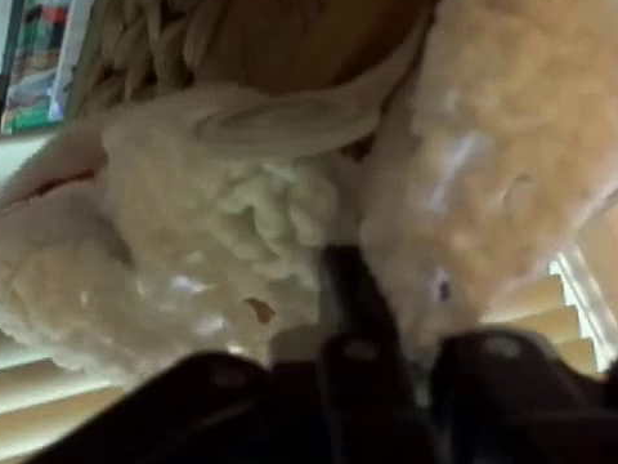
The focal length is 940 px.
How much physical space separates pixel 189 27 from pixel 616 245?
0.361 meters

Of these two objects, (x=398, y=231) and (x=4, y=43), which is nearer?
(x=398, y=231)

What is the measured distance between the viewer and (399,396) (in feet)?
0.385

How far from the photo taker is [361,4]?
0.185 m

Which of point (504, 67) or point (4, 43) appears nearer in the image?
point (504, 67)

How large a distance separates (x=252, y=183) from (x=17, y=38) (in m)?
0.213

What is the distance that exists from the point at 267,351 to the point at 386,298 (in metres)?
0.037

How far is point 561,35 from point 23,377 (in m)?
0.326

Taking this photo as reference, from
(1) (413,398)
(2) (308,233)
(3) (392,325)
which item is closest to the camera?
(1) (413,398)

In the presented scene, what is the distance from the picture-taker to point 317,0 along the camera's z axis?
200 millimetres

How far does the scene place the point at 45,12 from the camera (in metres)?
0.334

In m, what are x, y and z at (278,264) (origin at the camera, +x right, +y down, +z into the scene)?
(-0.006, 0.006, 0.170)

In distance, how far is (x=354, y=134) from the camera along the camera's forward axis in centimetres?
16.2

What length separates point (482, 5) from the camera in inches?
5.86

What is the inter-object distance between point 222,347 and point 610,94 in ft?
0.266

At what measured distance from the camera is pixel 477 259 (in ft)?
0.485

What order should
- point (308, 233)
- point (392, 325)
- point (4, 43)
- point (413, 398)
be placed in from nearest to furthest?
point (413, 398), point (392, 325), point (308, 233), point (4, 43)

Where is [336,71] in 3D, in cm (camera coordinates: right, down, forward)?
(0.6, -3.4, 19.8)

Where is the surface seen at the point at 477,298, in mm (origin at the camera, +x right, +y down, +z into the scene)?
(25, 10, 146)

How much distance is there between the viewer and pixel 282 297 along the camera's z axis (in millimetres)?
173

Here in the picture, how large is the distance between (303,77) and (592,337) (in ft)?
1.276

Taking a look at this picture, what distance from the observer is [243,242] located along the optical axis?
0.170m

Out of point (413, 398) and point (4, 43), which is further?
point (4, 43)
